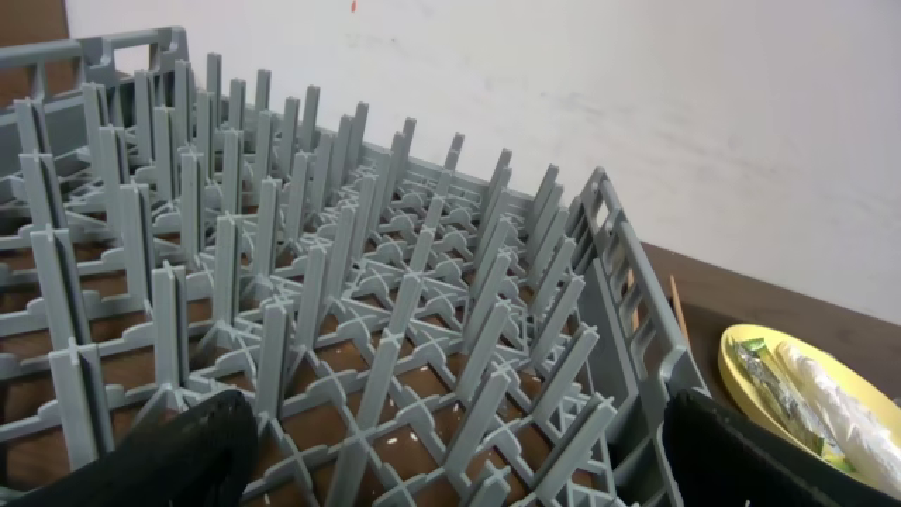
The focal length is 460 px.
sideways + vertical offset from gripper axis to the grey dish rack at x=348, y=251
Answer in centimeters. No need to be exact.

left: 7 cm, then down: 6 cm

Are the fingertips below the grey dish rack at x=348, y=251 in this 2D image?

yes

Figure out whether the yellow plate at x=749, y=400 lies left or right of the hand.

right

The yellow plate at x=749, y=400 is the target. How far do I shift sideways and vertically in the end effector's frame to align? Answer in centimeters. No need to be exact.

right: 24 cm, then down: 20 cm

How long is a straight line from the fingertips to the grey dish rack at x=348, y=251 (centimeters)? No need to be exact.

23 cm

